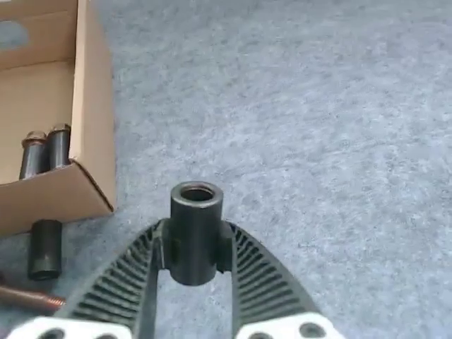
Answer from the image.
What is the longest dimension of the black sleeve?
about 3.9 cm

The black sleeve less wide than 5 cm? Write 1 for yes and 0 for no.
1

